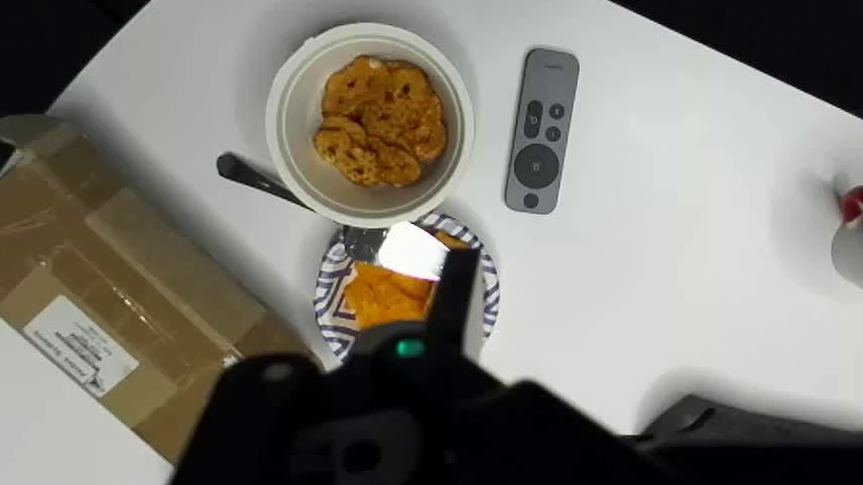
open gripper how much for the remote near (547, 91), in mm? 47 mm.
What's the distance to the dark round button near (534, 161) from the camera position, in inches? 25.2 in.
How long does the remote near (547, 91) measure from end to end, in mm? 140 mm.
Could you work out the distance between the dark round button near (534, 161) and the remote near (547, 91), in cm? 6.2 cm.
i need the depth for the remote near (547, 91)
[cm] 63.0 cm.
